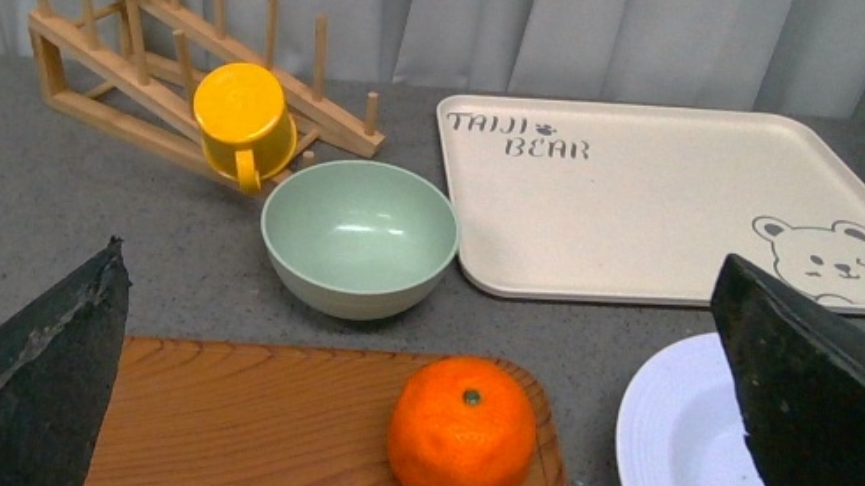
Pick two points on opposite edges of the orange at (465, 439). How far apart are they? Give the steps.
Physical size ≈ 6.9 cm
Edge pixels: (394, 404), (526, 470)
Size in the image = √((526 - 394)² + (470 - 404)²) = 148 px
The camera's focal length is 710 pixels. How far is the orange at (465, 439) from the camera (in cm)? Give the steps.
Depth = focal length × physical size / size in the image = 710 × 6.9 / 148 = 33.1 cm
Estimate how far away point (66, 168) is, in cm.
60.7
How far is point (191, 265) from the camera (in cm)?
51.3
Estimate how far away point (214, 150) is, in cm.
52.3
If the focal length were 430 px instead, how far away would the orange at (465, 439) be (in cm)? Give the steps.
Depth = focal length × physical size / size in the image = 430 × 6.9 / 148 = 20.0 cm
